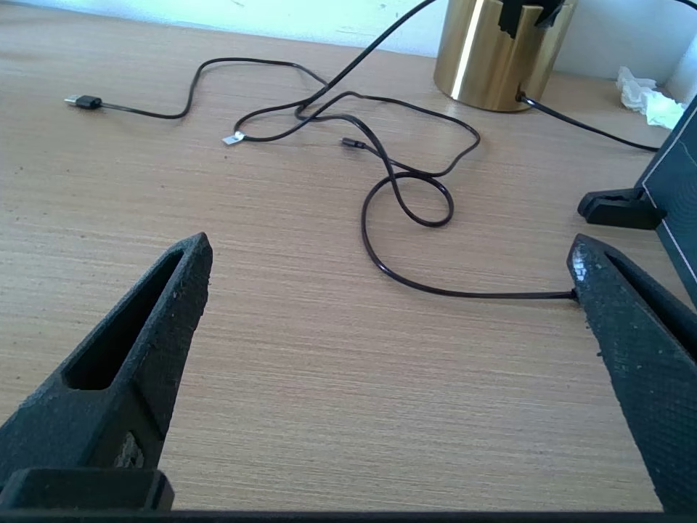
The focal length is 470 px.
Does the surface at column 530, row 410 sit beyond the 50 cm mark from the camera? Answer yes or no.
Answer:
no
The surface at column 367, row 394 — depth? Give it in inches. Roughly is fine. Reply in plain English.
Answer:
The surface at column 367, row 394 appears at a camera distance of 11 in.
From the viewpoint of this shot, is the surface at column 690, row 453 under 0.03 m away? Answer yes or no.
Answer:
no
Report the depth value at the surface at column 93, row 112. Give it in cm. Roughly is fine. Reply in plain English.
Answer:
From where the picture was taken, the surface at column 93, row 112 is about 45 cm away.
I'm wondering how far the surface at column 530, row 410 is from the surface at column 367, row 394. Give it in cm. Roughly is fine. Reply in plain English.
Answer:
The segment joining the surface at column 367, row 394 and the surface at column 530, row 410 has a length of 10 cm.
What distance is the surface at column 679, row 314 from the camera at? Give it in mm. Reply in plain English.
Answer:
Relative to the camera, the surface at column 679, row 314 sits at a depth of 87 mm.
